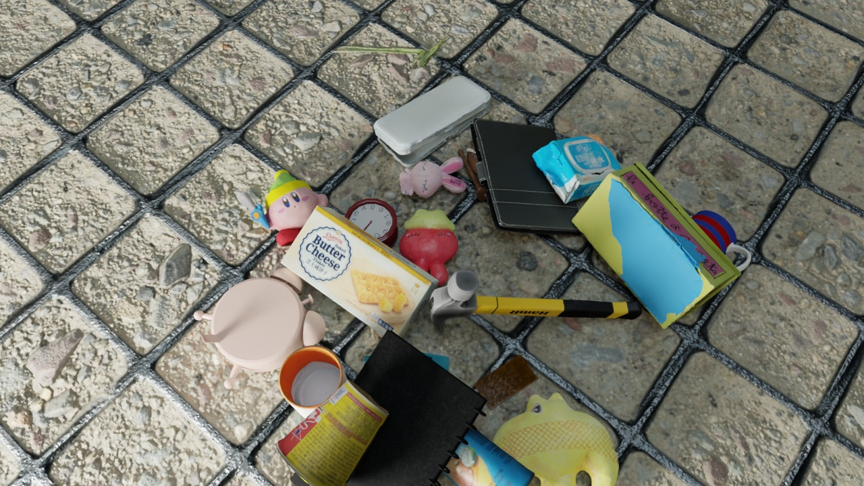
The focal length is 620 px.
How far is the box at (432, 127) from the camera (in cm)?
106.9
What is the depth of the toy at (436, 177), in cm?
101.4
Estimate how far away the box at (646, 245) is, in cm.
91.3
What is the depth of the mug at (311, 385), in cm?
83.1
